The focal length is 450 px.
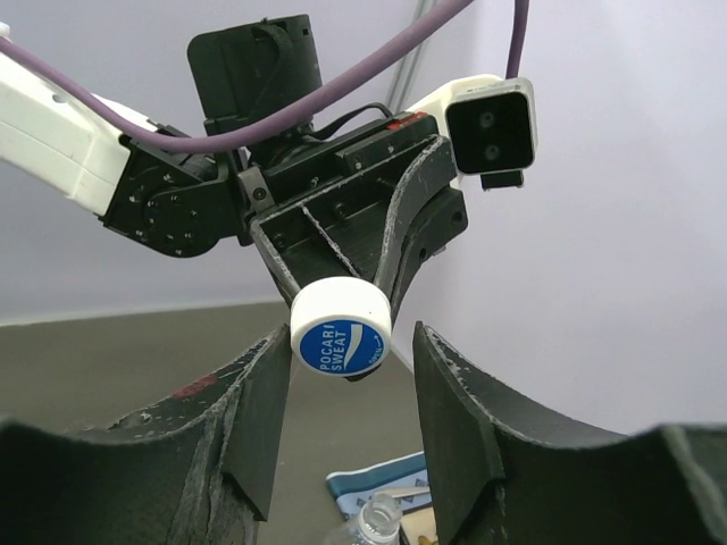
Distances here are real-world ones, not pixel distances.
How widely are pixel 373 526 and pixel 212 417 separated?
12.00 inches

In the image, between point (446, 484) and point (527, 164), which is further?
point (527, 164)

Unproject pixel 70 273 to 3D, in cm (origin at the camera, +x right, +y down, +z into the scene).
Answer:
(-47.9, -0.5, 72.1)

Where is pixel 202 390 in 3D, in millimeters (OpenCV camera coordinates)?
(-33, 24, 92)

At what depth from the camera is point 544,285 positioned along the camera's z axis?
682mm

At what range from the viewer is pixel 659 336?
1.858 feet

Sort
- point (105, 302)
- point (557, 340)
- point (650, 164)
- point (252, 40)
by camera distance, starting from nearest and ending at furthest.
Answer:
point (252, 40) → point (650, 164) → point (557, 340) → point (105, 302)

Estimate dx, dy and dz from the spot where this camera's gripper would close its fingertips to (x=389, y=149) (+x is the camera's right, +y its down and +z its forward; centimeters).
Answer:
(1.6, -7.9, 5.8)

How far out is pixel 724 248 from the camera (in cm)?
51.3

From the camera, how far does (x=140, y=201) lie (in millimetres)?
260

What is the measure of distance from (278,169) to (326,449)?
0.517 m

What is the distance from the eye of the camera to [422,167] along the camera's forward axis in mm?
195

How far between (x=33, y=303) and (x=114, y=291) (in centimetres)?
11.7

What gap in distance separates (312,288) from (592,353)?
613 millimetres

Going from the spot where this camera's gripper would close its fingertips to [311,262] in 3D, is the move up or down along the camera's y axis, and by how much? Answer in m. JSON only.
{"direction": "up", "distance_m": 0.026}

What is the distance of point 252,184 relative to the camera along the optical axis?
0.652 ft

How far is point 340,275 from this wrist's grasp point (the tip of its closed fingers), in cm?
3.6

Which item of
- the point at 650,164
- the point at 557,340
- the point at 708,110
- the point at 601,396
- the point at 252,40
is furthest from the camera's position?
the point at 557,340

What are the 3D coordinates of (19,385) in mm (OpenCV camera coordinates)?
(-436, 139, 559)

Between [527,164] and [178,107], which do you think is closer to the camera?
[527,164]

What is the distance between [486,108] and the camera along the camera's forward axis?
221mm

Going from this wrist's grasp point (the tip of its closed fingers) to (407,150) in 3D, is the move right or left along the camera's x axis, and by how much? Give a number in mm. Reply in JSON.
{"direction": "right", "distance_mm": 24}

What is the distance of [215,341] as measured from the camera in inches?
29.55

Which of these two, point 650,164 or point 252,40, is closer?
point 252,40

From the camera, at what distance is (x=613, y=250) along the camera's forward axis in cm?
60.4

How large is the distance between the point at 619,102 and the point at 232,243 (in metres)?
0.679

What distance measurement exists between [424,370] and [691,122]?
59.7 centimetres
